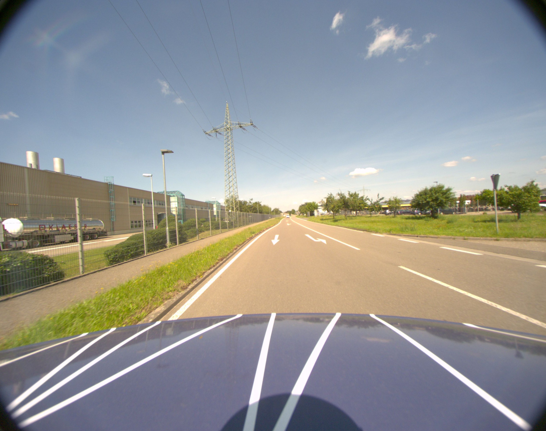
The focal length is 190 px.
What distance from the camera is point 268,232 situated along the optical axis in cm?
1842

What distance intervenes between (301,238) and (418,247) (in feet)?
21.7

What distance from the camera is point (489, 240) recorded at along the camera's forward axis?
8.91 metres

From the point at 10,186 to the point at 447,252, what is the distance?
42.5m

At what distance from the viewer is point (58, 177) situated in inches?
1130

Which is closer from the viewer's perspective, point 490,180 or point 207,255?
point 207,255

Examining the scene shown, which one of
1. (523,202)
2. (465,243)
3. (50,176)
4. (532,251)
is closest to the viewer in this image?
(532,251)

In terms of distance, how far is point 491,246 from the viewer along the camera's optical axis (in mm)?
8236

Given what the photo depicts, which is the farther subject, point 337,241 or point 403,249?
point 337,241

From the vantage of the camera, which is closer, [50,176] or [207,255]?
[207,255]

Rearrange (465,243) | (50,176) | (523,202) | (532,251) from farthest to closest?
(50,176)
(523,202)
(465,243)
(532,251)

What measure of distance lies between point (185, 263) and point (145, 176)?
20.5 meters

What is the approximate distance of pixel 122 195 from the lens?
40958mm

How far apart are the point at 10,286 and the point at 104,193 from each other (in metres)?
39.9

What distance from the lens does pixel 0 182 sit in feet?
73.7

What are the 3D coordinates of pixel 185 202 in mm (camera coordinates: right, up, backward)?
(-29498, 5143, -63814)

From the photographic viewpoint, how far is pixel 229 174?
189 feet

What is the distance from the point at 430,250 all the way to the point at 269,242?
7.85 meters

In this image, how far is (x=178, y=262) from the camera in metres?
6.38

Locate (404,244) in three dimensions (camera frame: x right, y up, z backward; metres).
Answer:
(6.82, -1.39, -10.03)

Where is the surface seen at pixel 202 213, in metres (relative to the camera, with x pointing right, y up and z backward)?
(-5.10, 0.27, -13.58)

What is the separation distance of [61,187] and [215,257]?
124 ft

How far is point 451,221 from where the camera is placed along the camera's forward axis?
1763 cm
